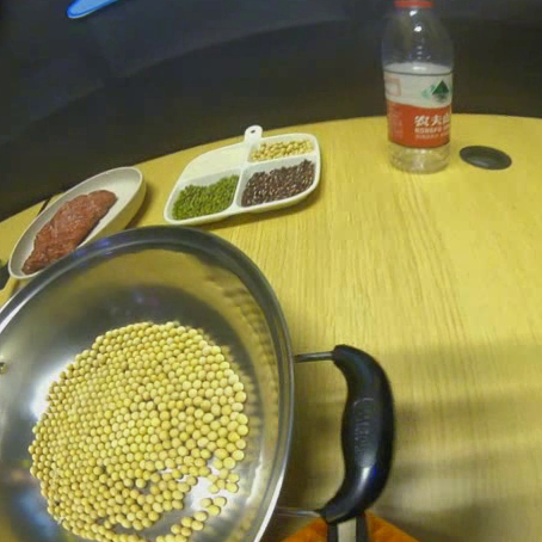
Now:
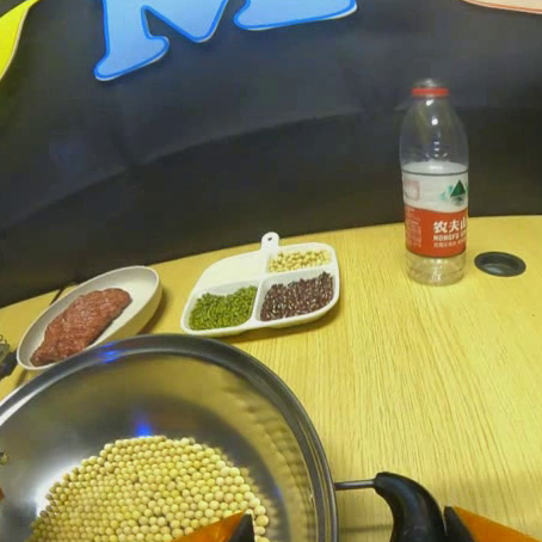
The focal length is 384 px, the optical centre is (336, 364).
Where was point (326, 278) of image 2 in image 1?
[307, 165]
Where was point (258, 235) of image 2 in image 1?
[241, 129]
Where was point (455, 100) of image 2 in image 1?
[441, 12]
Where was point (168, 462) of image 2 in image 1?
[155, 347]
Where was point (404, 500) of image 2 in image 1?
[357, 373]
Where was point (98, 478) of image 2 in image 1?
[92, 371]
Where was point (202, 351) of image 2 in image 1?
[183, 240]
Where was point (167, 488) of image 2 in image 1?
[155, 372]
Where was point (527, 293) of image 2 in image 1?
[510, 186]
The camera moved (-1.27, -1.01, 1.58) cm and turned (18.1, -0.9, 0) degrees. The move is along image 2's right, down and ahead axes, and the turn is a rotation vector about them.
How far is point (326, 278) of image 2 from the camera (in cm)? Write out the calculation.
Match in image 1: (307, 165)
Lens distortion: too large to triangulate
Depth by eye ~ 37.5 cm
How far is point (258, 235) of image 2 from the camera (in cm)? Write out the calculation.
Match in image 1: (241, 129)
Lens distortion: too large to triangulate
Depth by eye ~ 50.0 cm
